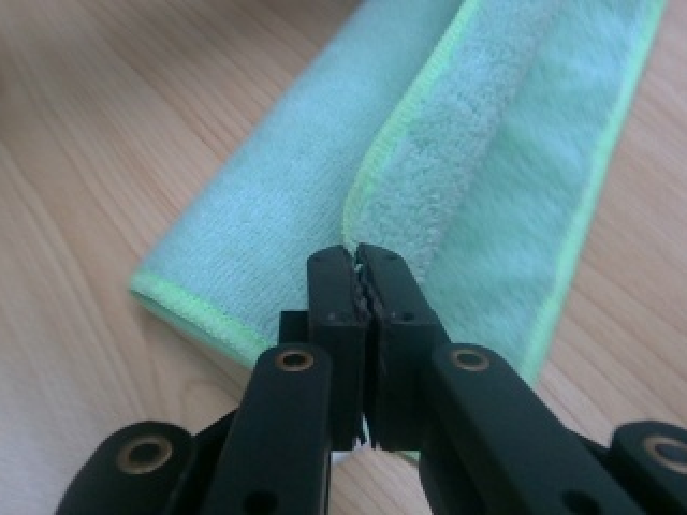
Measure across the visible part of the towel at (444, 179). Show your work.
Real size ≈ 13.2 cm
Opposite edges: (265, 119), (586, 227)
Size in pixels = √((586 − 265)² + (227 − 119)²) = 339 px
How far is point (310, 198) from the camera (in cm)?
17.3
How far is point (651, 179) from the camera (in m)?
0.18
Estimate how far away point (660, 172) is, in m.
0.18
